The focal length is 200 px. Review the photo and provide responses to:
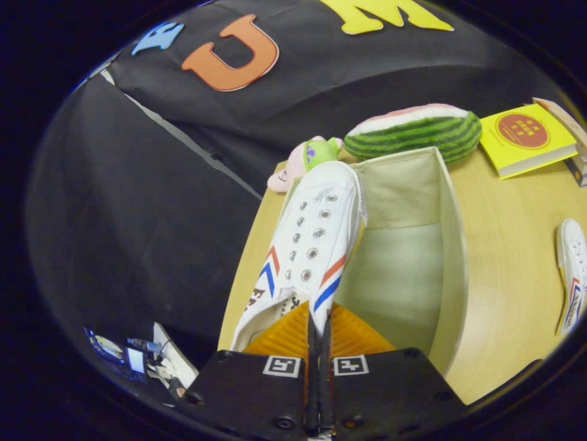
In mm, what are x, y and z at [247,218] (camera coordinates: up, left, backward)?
(13, 231, -967)

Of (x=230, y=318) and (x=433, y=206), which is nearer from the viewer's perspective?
(x=433, y=206)

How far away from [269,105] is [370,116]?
1.089 feet

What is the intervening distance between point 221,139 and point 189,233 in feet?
1.571

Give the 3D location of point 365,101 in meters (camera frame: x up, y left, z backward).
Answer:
(0.412, -0.200, -0.454)

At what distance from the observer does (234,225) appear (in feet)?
3.022

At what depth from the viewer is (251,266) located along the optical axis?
1.529ft

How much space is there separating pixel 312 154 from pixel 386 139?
169 mm

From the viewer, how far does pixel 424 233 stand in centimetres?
24.5

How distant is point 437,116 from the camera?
0.212 metres

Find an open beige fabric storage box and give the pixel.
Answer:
(451, 245)

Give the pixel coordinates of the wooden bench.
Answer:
(513,256)

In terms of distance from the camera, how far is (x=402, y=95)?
1.265 feet

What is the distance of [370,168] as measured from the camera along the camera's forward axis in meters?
0.208

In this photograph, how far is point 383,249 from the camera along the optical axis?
272 millimetres

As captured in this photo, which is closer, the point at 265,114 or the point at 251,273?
the point at 251,273

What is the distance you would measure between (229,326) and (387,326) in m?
0.360

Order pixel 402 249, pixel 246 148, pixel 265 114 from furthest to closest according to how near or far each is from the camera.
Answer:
pixel 246 148
pixel 265 114
pixel 402 249

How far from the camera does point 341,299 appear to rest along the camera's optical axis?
0.273 metres
